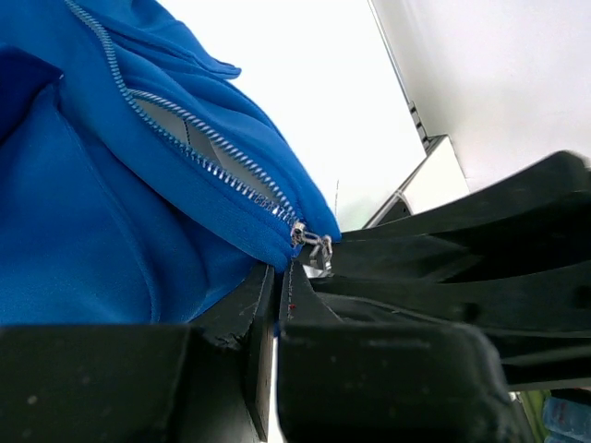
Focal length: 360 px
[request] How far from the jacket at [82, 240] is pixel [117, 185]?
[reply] Close to 2.9cm.
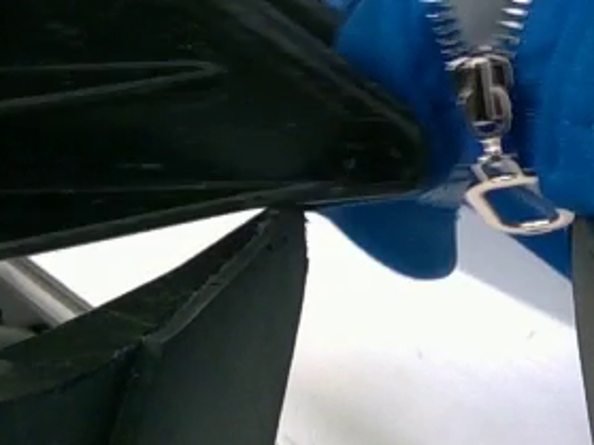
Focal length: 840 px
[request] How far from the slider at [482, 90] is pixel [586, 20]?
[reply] Close to 2.5cm.
